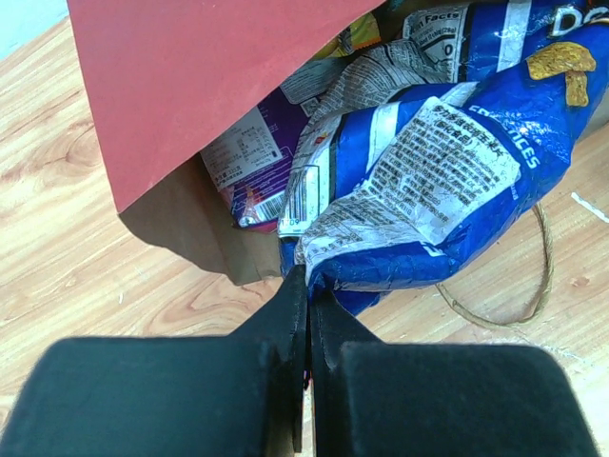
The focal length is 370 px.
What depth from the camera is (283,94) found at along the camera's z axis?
268 millimetres

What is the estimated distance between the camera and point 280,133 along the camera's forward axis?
265mm

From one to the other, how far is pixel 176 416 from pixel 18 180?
38.6cm

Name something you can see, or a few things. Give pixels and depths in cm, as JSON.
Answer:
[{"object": "twine handle", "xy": [548, 276], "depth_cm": 21.5}, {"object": "purple packet", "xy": [252, 152], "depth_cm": 26.5}]

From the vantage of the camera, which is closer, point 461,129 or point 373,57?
point 461,129

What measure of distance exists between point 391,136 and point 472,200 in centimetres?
4.4

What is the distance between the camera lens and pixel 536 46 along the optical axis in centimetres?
18.9

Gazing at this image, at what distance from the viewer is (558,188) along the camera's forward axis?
0.232 metres

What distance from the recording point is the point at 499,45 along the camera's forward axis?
7.75 inches

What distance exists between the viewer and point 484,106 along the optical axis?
0.491ft

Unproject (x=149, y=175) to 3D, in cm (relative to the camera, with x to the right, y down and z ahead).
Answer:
(-5.0, -1.8, 11.5)

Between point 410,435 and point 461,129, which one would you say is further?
point 461,129

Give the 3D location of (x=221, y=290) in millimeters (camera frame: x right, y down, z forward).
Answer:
(-62, 41, 259)

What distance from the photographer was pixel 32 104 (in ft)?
1.125

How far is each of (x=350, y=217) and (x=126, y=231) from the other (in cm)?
21.9

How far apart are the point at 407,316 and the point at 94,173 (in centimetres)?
27.2

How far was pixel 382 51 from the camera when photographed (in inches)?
8.34

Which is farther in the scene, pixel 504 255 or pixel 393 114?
pixel 504 255
